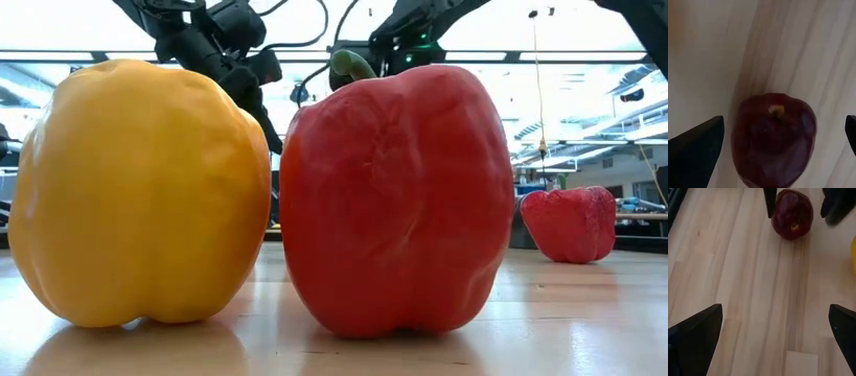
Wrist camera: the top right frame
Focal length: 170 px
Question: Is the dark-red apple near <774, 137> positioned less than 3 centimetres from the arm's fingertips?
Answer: Yes

